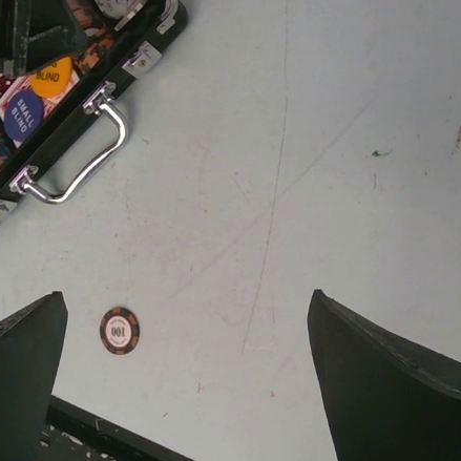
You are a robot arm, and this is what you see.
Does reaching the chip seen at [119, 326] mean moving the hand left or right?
Left!
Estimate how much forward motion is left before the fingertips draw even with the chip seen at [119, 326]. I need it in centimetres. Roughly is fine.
11 cm forward.
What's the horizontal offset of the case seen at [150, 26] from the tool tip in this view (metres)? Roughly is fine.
Something like 0.03 m to the left.
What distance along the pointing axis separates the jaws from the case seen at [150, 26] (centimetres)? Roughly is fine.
27 cm along the approach axis.
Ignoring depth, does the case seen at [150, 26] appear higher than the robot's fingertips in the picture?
Yes.
